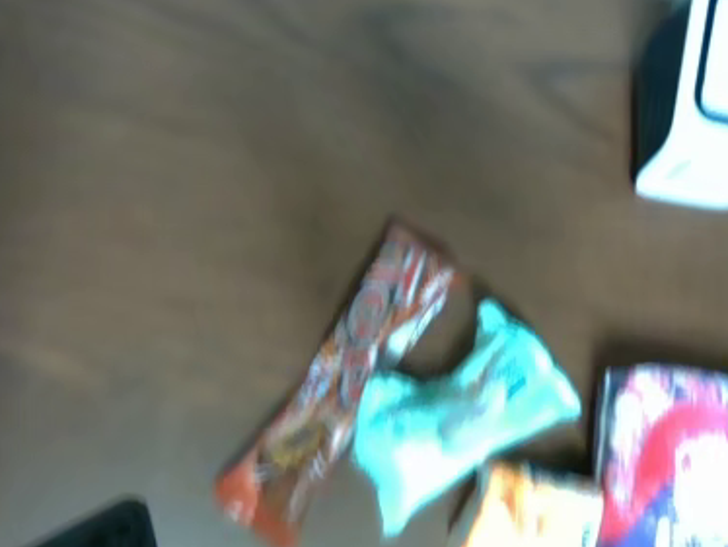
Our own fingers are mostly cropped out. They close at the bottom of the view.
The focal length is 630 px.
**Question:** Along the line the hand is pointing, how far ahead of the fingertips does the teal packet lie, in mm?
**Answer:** About 184 millimeters along the axis.

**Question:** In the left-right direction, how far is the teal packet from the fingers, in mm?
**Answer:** Close to 5 millimeters to the left.

